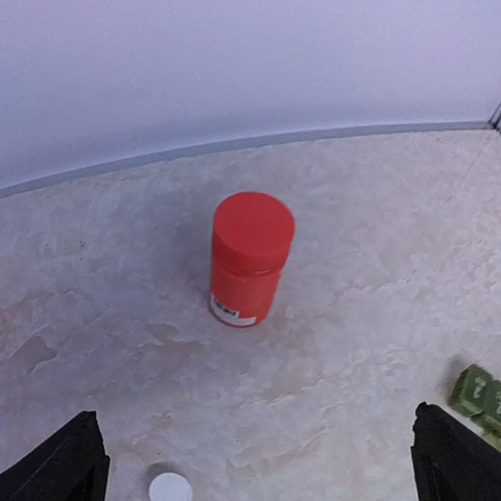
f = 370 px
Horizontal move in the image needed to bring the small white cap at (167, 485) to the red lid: right.
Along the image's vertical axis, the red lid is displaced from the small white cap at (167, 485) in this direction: up.
